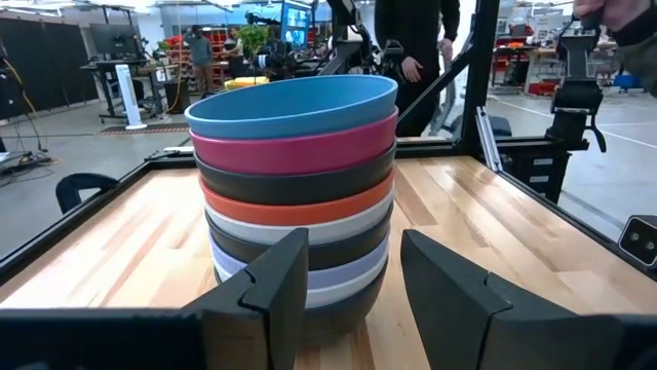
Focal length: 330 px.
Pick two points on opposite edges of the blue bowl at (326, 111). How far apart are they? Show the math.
Physical span: about 13.0 cm
Edge pixels: (187, 120), (396, 96)
Apparent span = sqrt((396 - 187)^2 + (120 - 96)^2) = 210 px
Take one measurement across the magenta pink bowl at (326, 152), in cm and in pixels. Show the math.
Physical span: about 12.3 cm
Edge pixels: (200, 157), (395, 136)
Apparent span = sqrt((395 - 200)^2 + (157 - 136)^2) = 196 px
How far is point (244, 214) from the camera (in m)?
0.200
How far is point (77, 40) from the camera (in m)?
5.188
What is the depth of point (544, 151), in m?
0.778
